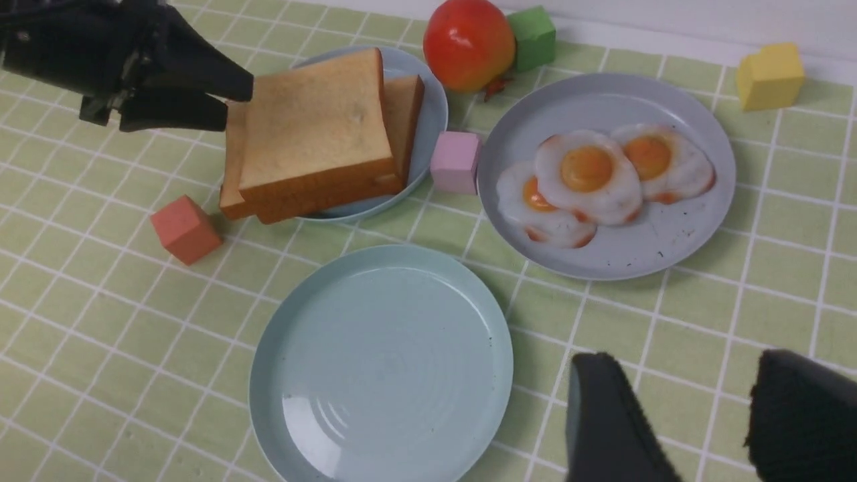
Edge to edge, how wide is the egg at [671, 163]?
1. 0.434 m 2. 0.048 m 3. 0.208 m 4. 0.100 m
2

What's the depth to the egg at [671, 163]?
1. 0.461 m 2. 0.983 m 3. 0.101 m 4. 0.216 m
1

